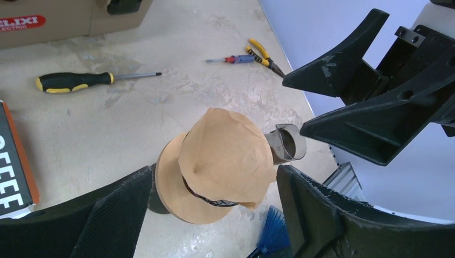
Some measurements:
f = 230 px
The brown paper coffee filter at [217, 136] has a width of 10 cm.
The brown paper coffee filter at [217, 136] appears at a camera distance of 26 cm.
